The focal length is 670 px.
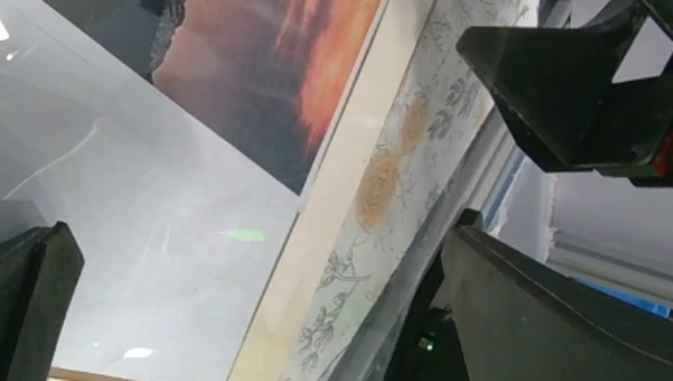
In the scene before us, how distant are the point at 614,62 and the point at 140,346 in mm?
242

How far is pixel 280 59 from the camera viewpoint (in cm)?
20.5

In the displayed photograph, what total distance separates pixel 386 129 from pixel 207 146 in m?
0.126

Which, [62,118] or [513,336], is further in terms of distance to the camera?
[62,118]

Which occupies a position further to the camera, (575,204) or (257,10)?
(575,204)

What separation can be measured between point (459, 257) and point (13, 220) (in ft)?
0.307

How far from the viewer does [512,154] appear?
500mm

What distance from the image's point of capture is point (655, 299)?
0.708m

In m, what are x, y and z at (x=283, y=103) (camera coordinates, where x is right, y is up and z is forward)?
(-0.017, 0.028, 0.214)

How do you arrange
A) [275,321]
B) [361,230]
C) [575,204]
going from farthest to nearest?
1. [575,204]
2. [361,230]
3. [275,321]

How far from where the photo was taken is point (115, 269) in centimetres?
16.7

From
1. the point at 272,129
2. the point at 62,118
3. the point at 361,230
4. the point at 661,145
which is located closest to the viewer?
the point at 62,118

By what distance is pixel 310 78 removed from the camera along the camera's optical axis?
224 millimetres

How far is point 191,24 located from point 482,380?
0.106 metres

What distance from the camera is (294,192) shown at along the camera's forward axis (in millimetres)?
237

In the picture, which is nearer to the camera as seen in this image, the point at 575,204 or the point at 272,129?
the point at 272,129

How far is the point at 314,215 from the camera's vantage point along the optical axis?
0.839 feet

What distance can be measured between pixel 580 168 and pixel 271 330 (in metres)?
0.154

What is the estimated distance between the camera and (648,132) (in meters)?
0.284

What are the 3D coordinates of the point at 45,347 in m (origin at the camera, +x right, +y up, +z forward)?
(-0.059, -0.032, 0.133)

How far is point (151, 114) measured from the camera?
16.2 centimetres

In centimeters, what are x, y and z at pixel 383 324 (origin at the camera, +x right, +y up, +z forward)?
(2.3, -6.9, 35.9)

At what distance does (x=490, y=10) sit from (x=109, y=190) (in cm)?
28.1
